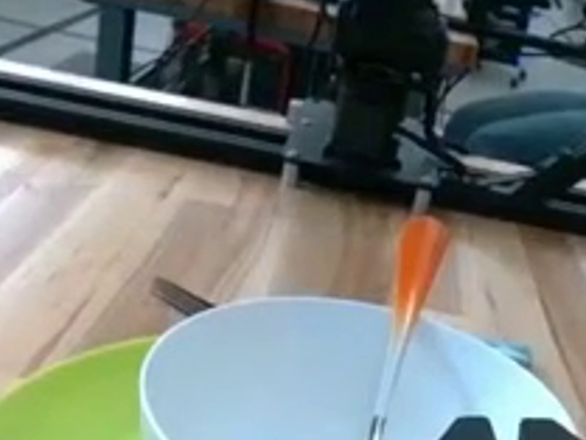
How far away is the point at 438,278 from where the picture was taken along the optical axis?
2.021ft

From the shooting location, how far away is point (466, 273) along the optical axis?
63.4 cm

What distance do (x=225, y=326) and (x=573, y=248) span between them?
43.3 centimetres

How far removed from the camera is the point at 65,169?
0.699m

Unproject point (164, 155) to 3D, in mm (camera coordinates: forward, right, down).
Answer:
(765, -100, -50)

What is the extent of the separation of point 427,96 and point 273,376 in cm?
41.4

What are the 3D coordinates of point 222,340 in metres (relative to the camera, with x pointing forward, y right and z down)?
(0.376, -0.027, 0.050)

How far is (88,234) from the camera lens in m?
0.596

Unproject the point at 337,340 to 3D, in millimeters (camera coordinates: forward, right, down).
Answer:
(390, 20, 52)

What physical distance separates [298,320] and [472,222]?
37.7cm

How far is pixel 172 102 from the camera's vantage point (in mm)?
868

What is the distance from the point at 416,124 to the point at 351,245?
0.164m

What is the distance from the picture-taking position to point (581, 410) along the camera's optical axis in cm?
47.6

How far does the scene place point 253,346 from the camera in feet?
1.260

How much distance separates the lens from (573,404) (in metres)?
0.481

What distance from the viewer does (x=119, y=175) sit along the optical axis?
2.316ft
